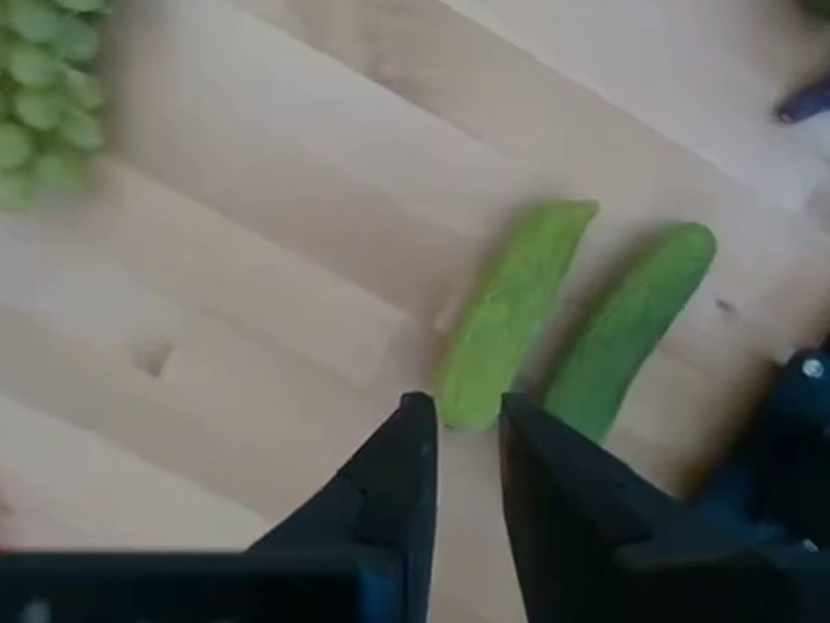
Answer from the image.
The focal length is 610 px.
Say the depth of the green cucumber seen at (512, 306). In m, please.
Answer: I'd say 0.281 m.
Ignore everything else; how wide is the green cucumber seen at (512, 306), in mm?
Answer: Probably around 32 mm.
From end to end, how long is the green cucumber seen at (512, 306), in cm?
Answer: I'd say 12.2 cm.
